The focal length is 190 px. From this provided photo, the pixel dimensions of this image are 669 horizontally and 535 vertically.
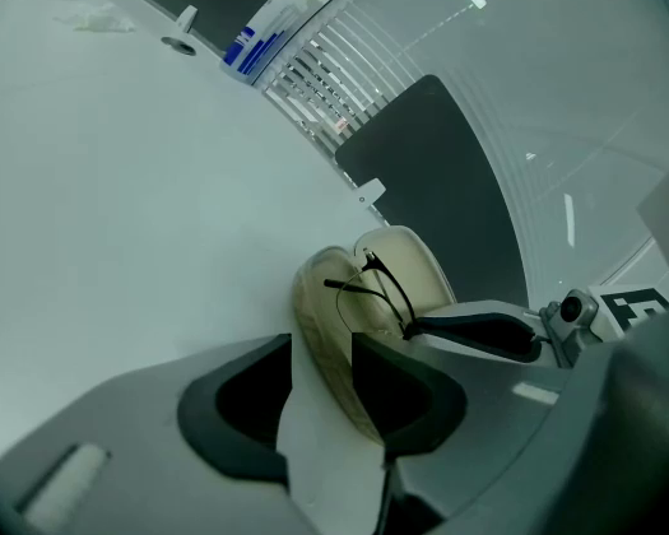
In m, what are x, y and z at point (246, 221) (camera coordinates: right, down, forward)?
(-0.066, -0.034, 0.134)

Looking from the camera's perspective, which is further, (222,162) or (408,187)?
(408,187)

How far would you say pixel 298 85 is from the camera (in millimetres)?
279

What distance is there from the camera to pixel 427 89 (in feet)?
0.745

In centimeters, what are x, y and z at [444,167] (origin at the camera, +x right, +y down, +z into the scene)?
(21.0, -18.3, 30.9)

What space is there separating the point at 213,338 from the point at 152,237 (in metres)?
0.062

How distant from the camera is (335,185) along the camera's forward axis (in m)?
0.321

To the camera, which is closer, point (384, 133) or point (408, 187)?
point (384, 133)

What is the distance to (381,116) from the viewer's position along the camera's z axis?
0.271 meters

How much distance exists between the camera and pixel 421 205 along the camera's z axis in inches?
14.42

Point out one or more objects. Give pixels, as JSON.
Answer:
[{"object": "round grommet", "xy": [180, 42]}, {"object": "beige glasses case", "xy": [325, 329]}]

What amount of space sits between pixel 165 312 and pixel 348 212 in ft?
0.899

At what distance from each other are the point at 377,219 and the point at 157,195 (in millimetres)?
382

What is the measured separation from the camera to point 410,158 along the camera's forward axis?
1.018 feet

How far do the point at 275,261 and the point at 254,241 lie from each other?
2.2cm

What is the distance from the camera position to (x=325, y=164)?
1.102 ft

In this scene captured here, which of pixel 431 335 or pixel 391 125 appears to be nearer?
pixel 431 335

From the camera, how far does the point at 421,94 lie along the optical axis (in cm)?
23.5
